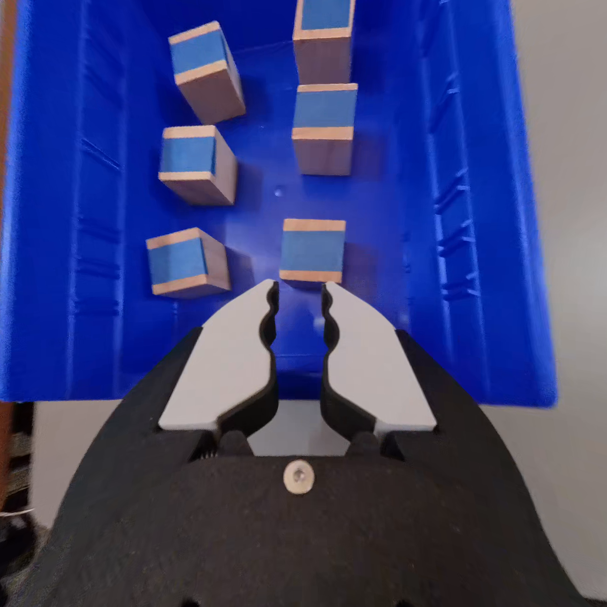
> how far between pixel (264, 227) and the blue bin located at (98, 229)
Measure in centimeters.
10.6cm
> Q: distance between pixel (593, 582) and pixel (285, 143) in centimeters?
35.8cm
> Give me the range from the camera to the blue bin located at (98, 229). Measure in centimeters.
15.3cm
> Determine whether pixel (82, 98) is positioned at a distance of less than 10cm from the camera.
no
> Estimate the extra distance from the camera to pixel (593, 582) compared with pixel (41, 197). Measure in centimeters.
2.7cm
